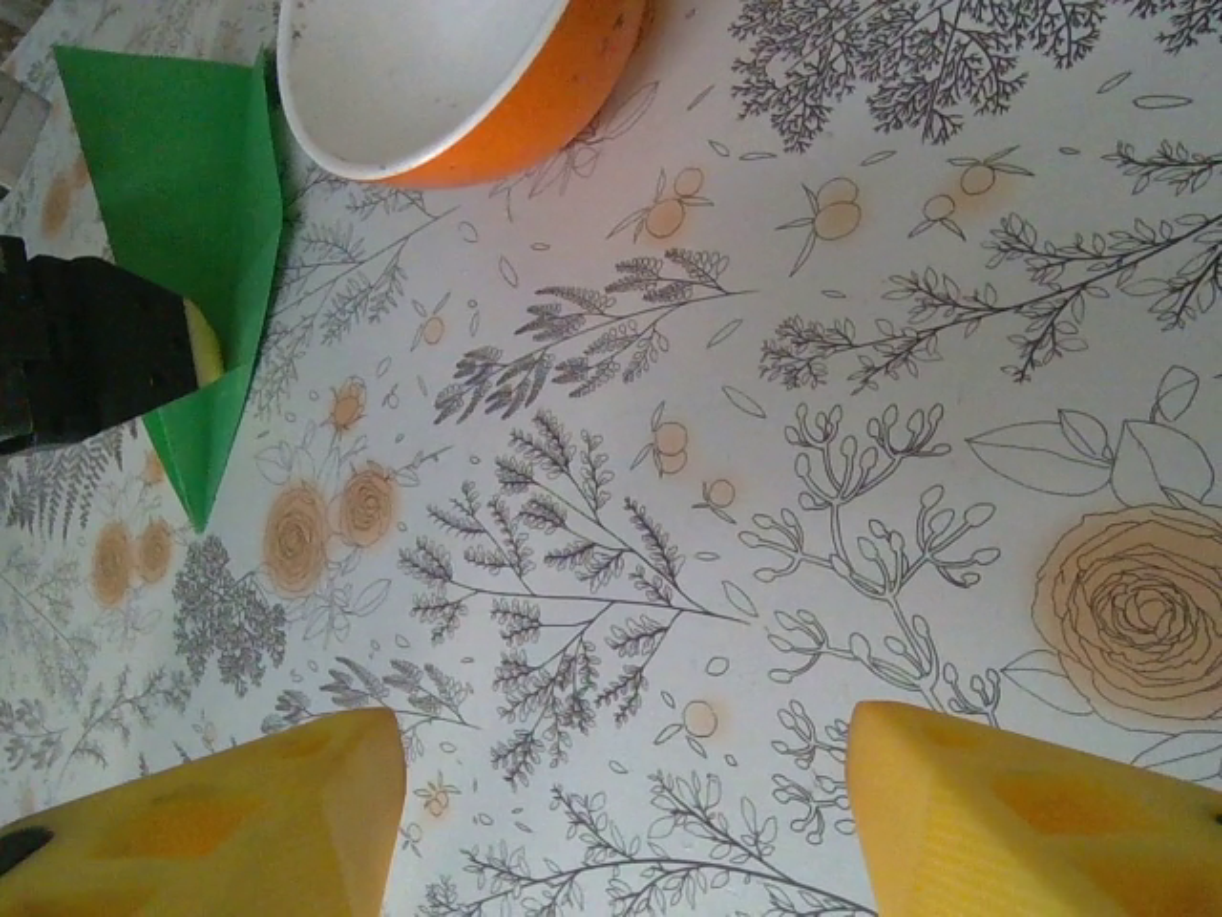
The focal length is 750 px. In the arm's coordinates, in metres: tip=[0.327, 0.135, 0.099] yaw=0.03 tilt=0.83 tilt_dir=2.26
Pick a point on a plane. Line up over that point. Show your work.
Plane: pixel (182, 182)
Spot straight below the gripper: (843, 675)
Offset right in the image ≈ -0.247 m
Offset up in the image ≈ 0.190 m
Image right, in the arm's axes = (cos(yaw), sin(yaw)) = (cos(0.03), sin(0.03)) = (1.000, 0.030)
Image up, in the arm's axes = (-sin(yaw), cos(yaw)) = (-0.030, 1.000)
Move = offset right × image right + offset up × image up = -0.247 × (1.000, 0.030) + 0.190 × (-0.030, 1.000) = (-0.253, 0.183) m
New position = tip + move = (0.327, 0.135) + (-0.253, 0.183) = (0.074, 0.318) m
Distance to move = √((-0.253)² + 0.183²) = 0.312 m
Lined up to begin with (within 0.02 m)? 0.312 ≥ 0.02, so no
